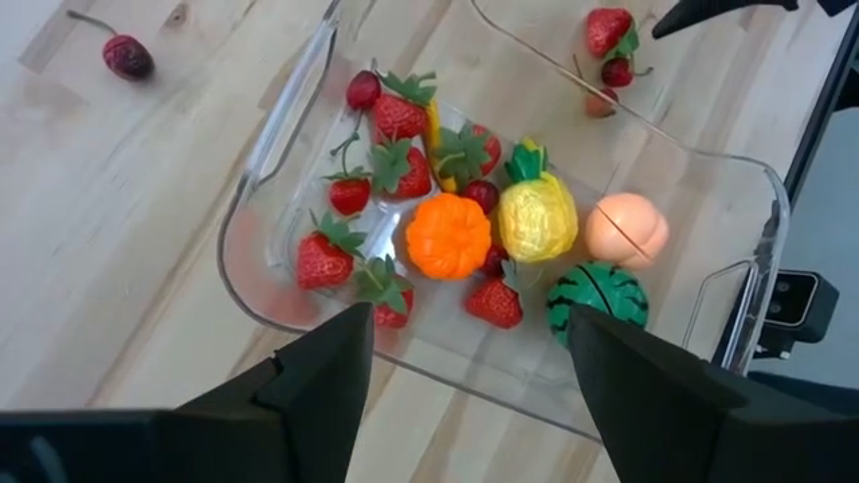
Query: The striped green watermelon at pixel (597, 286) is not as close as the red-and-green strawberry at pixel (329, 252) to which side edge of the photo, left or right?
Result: left
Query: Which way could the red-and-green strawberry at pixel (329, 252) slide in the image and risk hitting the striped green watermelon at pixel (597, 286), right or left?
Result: right
